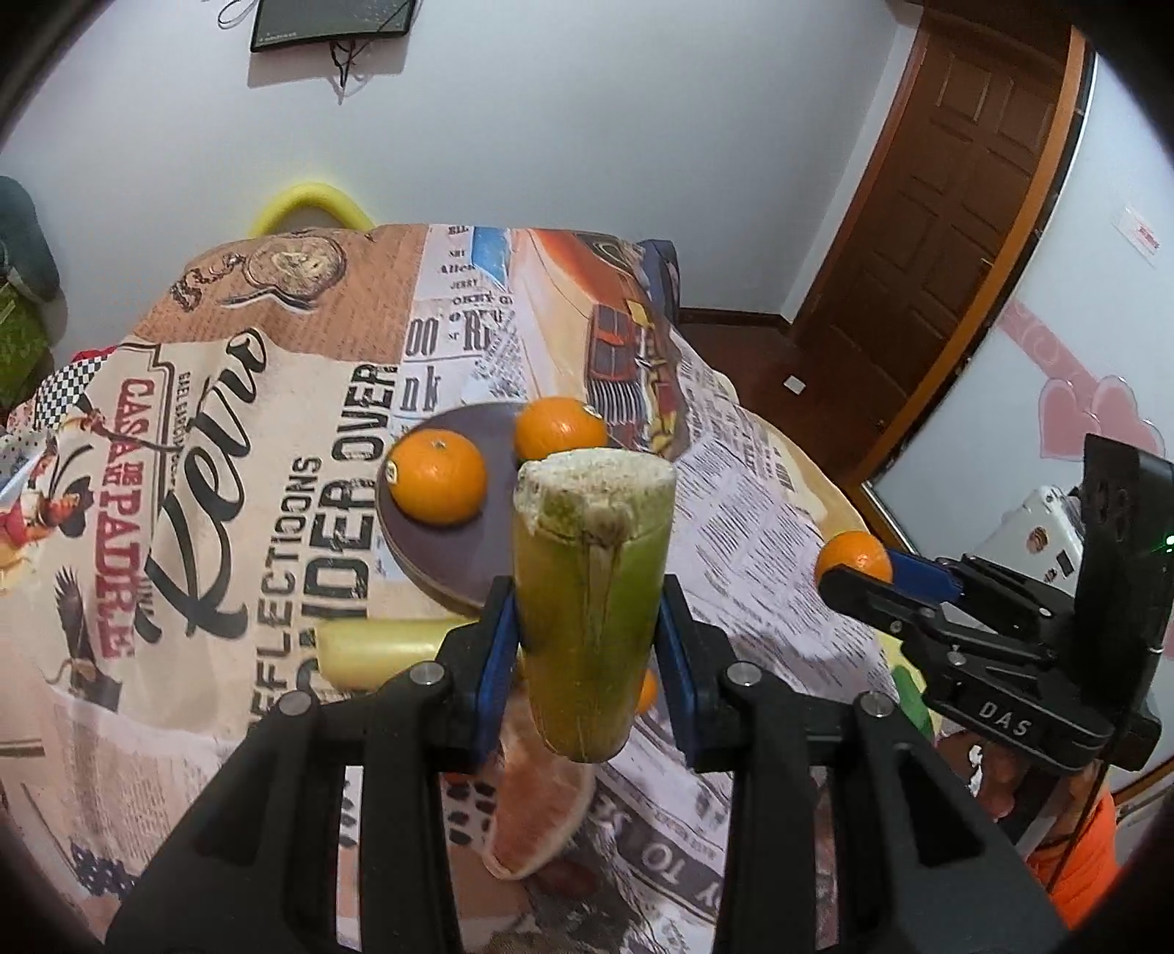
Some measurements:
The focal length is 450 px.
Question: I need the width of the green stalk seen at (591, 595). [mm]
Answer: 30 mm

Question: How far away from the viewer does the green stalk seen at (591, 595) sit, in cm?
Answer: 8.2 cm

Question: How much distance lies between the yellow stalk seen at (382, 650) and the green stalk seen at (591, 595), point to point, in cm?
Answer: 16.3 cm

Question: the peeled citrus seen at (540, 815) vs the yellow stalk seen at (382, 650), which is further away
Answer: the yellow stalk

